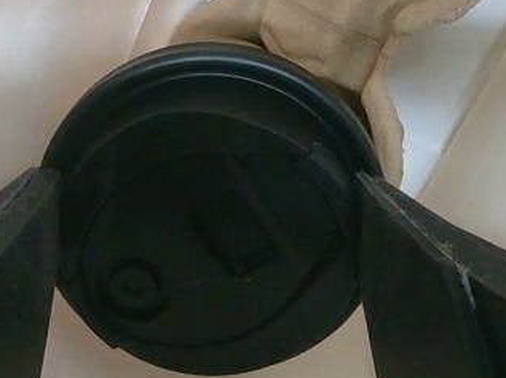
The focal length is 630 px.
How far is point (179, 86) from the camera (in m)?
0.14
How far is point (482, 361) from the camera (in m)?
0.08
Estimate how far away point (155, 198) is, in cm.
13.9
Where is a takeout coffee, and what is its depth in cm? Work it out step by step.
Position in the image: (190, 260)
Edge pixels: (196, 44), (237, 372)
Size in pixels = sqrt((237 - 196)**2 + (372 - 44)**2) = 331 px
Real size ~ 7.9 cm
Depth = focal length * real size / size in pixels = 630 * 7.9 / 331 = 15.0 cm
